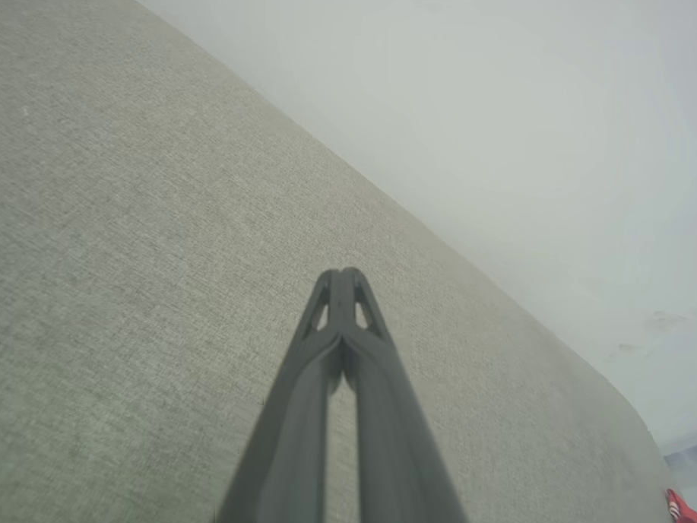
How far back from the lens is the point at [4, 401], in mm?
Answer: 131 millimeters.
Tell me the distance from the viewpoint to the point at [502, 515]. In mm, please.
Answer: 247 millimeters.
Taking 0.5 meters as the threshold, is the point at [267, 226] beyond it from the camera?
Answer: No.
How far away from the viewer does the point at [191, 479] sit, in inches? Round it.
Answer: 6 inches.
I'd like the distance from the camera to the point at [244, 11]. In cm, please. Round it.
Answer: 54 centimeters.
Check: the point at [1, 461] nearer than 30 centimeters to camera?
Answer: Yes.
